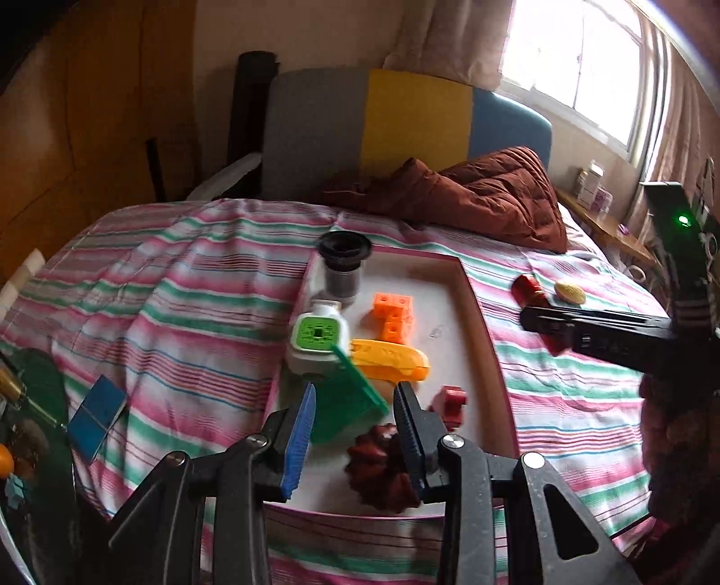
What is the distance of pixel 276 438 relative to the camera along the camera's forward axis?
0.080 m

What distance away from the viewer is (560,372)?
26.3 cm

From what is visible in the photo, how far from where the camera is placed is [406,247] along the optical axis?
0.418 metres

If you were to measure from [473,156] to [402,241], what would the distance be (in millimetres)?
693

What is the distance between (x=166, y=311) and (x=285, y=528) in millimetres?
277

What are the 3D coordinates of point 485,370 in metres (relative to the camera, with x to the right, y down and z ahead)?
(0.126, 0.054, 0.242)

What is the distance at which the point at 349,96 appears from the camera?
754 mm

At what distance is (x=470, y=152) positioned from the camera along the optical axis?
31.99 inches

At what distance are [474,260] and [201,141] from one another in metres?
1.438

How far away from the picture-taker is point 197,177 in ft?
3.767

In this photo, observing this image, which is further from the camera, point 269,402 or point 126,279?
point 126,279

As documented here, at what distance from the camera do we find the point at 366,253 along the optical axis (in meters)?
0.269

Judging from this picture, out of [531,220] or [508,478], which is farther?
[531,220]

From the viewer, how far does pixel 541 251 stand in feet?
1.537

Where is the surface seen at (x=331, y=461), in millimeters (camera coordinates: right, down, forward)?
(-17, 110, 187)

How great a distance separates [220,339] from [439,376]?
8.74 inches

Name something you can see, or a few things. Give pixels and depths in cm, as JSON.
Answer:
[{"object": "green scoop", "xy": [347, 396], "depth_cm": 18.3}, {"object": "black-topped grey cup", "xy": [344, 266], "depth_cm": 27.2}, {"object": "small red block", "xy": [452, 403], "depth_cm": 18.1}, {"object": "pink-edged tray", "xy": [488, 351], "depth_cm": 24.3}, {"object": "dark brown fluted mould", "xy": [383, 468], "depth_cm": 15.0}]

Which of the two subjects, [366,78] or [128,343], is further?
[366,78]
